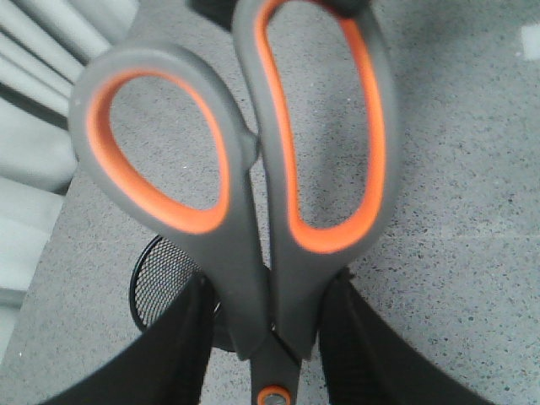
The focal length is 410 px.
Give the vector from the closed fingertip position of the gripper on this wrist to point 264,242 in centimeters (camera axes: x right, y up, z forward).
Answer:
(-0.5, -1.5, 23.5)

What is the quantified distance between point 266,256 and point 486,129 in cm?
22.1

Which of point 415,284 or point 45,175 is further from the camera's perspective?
point 45,175

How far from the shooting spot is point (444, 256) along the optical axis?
0.329m

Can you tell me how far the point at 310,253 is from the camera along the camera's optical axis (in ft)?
0.343

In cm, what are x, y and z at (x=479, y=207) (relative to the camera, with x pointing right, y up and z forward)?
(16.7, -1.7, 33.6)

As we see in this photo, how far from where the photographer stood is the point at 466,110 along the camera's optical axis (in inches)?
14.91

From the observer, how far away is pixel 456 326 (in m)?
0.304

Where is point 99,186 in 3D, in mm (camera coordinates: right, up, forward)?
(-41, 0, 101)

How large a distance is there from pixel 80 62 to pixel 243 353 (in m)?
0.621

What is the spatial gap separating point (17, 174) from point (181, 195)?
23.2 cm

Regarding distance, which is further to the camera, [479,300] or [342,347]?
[479,300]

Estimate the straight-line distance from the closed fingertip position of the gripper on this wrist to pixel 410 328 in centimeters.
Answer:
23.8

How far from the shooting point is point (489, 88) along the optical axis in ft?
1.246

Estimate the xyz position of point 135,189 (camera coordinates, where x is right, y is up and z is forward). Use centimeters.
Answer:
(-3.3, -0.1, 10.1)

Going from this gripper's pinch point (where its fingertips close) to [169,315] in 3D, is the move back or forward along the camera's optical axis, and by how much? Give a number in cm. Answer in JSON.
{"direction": "back", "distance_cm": 2.9}

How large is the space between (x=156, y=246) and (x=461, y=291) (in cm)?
24.0

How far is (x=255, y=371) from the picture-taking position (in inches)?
4.79

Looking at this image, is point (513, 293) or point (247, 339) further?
point (513, 293)

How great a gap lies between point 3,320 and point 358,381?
1.742ft

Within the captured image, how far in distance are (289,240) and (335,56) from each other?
408 mm

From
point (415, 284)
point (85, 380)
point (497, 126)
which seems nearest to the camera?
point (85, 380)

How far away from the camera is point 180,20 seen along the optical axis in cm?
63.3

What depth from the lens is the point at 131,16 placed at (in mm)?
694

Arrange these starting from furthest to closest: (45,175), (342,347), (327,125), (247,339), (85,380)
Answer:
(45,175)
(327,125)
(247,339)
(342,347)
(85,380)

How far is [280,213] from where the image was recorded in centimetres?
10.2

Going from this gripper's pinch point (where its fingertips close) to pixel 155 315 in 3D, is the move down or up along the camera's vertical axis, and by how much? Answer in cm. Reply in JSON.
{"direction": "down", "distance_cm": 6.6}
